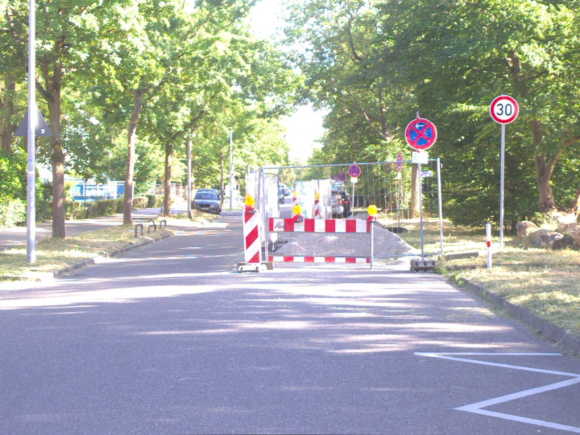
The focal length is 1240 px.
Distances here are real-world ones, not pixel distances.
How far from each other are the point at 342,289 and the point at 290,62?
4581cm

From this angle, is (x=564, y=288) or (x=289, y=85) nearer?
(x=564, y=288)

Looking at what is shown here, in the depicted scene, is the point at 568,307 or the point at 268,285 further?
the point at 268,285

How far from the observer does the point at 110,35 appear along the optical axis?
3179 centimetres

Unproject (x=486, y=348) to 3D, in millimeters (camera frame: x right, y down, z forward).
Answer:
(1909, 1268, 12129)

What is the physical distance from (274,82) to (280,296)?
4046cm

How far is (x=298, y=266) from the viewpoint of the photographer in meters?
25.0

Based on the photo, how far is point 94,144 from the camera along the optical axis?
213ft

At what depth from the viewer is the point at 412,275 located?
2277 centimetres

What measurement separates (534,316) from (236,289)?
599cm

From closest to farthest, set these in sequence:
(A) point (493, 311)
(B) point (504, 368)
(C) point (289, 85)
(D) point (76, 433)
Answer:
1. (D) point (76, 433)
2. (B) point (504, 368)
3. (A) point (493, 311)
4. (C) point (289, 85)

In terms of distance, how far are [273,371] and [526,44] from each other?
87.5 feet

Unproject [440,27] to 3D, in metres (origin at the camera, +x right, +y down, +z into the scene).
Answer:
(3.81, -4.76, 31.36)

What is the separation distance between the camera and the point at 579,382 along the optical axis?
10031 mm

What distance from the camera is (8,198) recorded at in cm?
4633

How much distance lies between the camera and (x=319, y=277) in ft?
72.7

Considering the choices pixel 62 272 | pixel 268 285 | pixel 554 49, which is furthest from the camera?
pixel 554 49

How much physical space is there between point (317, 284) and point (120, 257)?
1180 cm

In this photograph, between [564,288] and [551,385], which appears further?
[564,288]

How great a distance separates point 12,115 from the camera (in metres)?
50.6

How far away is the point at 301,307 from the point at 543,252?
1026 centimetres

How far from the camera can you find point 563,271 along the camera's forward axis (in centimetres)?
2024

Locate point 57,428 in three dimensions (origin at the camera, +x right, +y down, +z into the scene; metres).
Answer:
(-1.52, 1.38, 8.13)
